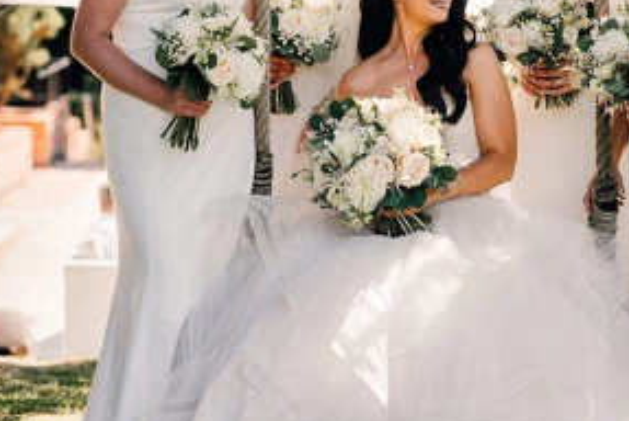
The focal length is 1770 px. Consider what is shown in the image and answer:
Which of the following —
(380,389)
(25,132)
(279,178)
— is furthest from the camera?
(25,132)

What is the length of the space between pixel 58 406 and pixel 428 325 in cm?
266

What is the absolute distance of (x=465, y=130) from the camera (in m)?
5.97

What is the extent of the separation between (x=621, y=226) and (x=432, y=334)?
1.35 meters

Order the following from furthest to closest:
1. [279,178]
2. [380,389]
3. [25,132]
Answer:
[25,132], [279,178], [380,389]

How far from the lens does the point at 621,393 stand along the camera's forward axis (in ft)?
17.8

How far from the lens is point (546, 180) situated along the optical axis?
6925mm

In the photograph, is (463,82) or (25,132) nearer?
(463,82)

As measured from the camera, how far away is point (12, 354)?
37.3 ft

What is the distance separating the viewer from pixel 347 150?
5.54 metres

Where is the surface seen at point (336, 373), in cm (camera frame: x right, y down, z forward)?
(7, 48, 530)

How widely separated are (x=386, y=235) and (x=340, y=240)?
15cm

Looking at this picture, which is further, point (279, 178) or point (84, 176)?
point (84, 176)

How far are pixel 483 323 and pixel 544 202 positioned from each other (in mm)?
1593

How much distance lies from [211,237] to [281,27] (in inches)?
31.6

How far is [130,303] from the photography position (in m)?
5.81

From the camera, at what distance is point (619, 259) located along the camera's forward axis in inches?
236

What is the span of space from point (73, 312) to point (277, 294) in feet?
17.9

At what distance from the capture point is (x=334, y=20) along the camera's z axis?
625 centimetres

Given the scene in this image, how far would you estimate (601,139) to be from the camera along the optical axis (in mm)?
6091

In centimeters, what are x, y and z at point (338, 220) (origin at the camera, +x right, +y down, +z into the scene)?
(8, 3, 586)

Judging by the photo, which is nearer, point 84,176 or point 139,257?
point 139,257

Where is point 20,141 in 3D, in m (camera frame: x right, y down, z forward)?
(-3.87, -0.92, 23.71)
